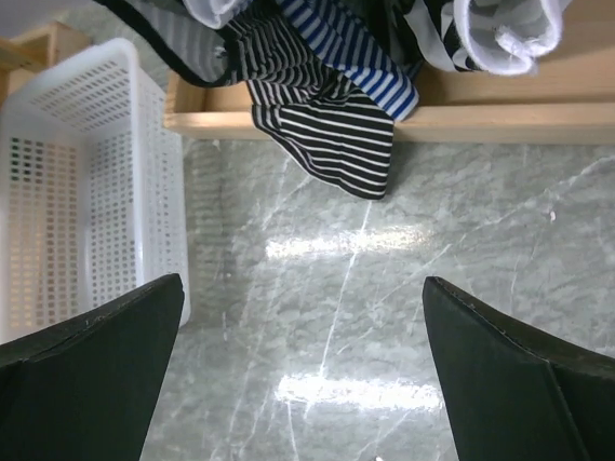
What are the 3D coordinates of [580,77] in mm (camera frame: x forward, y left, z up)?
(329, -216, 121)

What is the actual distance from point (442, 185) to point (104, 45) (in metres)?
0.387

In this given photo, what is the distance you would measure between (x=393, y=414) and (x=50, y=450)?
0.353 m

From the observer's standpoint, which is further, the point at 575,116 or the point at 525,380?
the point at 575,116

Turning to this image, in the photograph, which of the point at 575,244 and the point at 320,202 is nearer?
the point at 575,244

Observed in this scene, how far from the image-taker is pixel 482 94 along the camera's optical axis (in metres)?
0.361

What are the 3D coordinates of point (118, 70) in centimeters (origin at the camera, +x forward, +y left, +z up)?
(49.1, 21.8, 18.4)

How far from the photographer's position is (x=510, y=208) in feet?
1.151

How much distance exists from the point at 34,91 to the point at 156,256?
0.958 feet

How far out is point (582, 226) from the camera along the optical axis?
1.067 ft

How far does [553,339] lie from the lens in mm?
87

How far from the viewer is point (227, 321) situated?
482 millimetres

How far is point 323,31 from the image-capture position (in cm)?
32.0

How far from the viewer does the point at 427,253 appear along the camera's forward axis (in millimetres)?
381

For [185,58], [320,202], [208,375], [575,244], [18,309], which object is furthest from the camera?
[18,309]

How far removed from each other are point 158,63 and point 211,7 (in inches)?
17.07

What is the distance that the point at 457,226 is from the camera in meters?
0.370

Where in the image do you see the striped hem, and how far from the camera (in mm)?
[329,126], 374 mm
